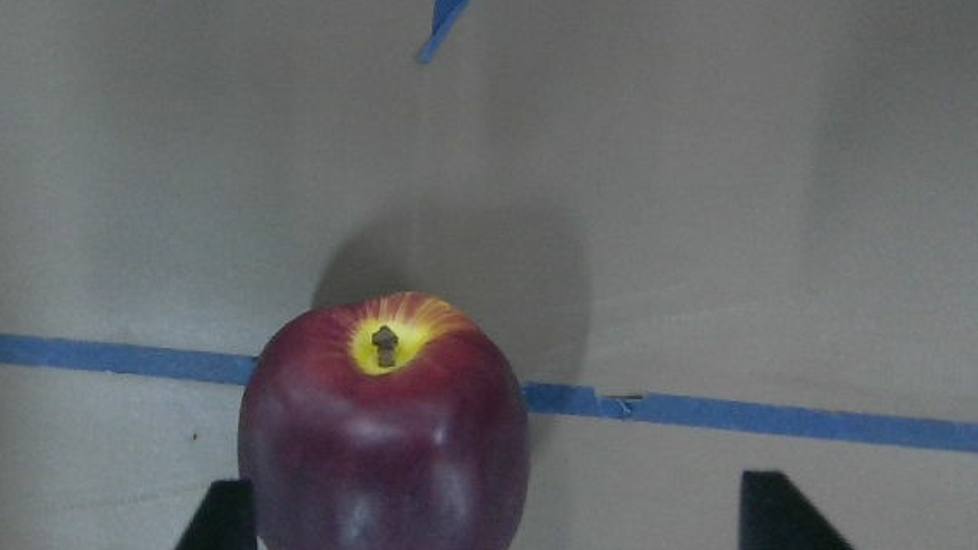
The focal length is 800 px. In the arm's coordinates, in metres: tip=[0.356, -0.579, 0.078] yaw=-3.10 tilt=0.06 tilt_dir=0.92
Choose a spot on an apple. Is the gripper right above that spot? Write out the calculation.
Apple: at (386, 422)
Going straight down, the gripper lands at: (488, 435)
Error right in the image ≈ -0.023 m
Error up in the image ≈ 0.005 m
Image right, in the arm's axes = (cos(yaw), sin(yaw)) = (cos(-3.10), sin(-3.10)) = (-0.999, -0.042)
Image up, in the arm's axes = (-sin(yaw), cos(yaw)) = (0.042, -0.999)
Move = error right * image right + error up * image up = -0.023 * (-0.999, -0.042) + 0.005 * (0.042, -0.999) = (0.023, -0.004) m
Target = tip + move = (0.356, -0.579) + (0.023, -0.004) = (0.379, -0.583) m
Distance to move = sqrt(0.023^2 + (-0.004)^2) = 0.023 m
Lined up (within 0.02 m)? 0.023 >= 0.02, so no
